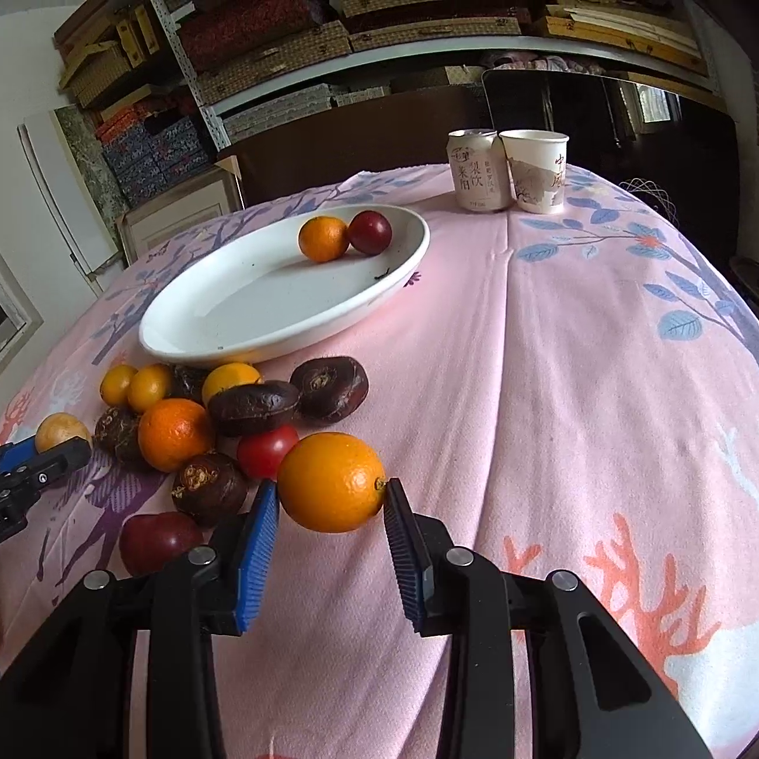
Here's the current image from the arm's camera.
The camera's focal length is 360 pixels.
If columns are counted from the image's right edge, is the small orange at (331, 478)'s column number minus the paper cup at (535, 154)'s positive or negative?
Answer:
positive
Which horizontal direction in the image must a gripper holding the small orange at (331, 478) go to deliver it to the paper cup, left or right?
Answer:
right
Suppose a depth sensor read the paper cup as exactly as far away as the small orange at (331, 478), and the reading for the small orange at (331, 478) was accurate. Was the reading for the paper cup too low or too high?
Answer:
too low
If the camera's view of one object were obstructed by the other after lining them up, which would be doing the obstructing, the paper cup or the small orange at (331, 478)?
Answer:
the small orange
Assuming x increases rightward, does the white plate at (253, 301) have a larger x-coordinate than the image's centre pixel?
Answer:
no
